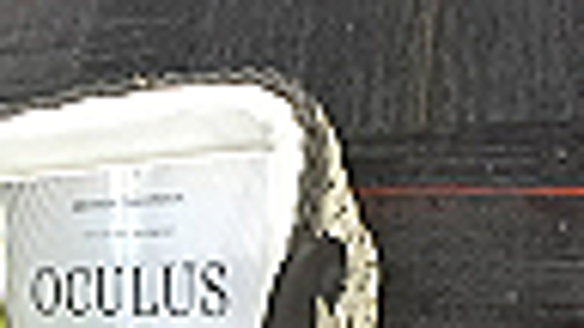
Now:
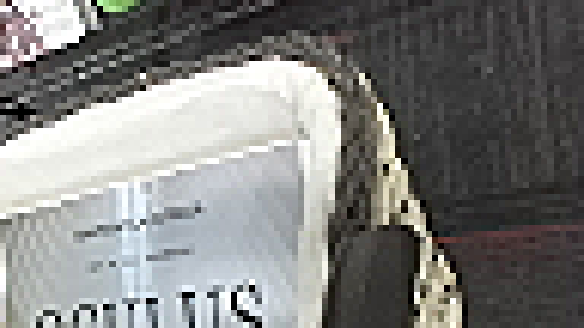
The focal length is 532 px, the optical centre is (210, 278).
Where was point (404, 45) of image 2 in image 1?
out of view
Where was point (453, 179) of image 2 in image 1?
hidden
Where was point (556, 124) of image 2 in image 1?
[440, 57]
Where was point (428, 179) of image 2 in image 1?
hidden
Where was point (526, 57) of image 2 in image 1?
out of view
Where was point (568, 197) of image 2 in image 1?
[438, 150]
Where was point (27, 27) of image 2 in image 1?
out of view
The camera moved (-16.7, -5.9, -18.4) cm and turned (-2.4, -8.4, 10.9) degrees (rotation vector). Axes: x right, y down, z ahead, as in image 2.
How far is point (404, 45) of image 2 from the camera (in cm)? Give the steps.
In image 1: out of view, so can't triangulate
Depth by eye ≈ 66.3 cm
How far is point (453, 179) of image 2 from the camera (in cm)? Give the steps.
In image 1: hidden, so can't triangulate
Depth by eye ≈ 59.7 cm
